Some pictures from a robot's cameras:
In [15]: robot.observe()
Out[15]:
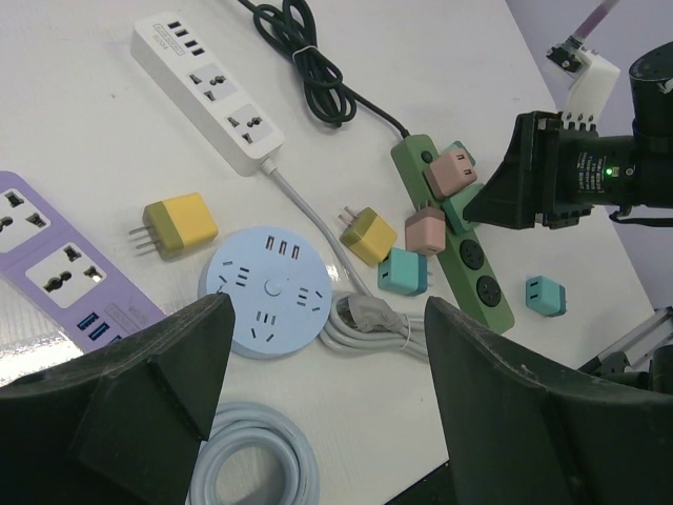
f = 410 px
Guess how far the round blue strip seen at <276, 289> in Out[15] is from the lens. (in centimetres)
33.4 cm
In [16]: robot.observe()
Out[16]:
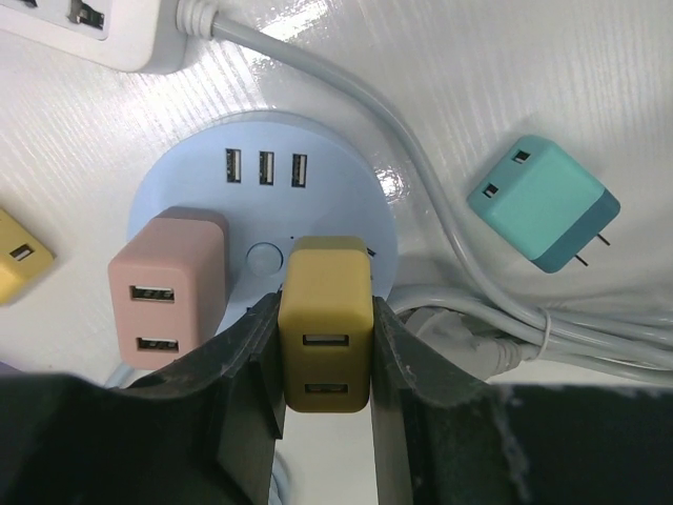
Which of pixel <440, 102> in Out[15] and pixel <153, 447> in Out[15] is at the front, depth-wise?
pixel <153, 447> in Out[15]
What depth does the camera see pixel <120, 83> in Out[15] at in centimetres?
35.4 cm
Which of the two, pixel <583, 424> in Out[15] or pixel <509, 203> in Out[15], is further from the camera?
pixel <509, 203> in Out[15]
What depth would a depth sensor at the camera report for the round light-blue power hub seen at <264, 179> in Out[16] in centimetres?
15.0 cm
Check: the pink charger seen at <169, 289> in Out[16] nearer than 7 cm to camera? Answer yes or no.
no
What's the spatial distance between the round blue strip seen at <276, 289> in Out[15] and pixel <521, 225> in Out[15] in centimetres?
22.5 cm
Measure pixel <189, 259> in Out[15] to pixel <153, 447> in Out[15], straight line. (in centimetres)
26.5 cm
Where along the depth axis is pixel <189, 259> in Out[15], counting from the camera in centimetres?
33.6 cm
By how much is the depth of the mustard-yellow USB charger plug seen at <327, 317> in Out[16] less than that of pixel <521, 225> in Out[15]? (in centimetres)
26.1 cm
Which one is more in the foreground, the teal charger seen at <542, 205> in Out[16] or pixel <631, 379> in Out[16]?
the teal charger seen at <542, 205> in Out[16]
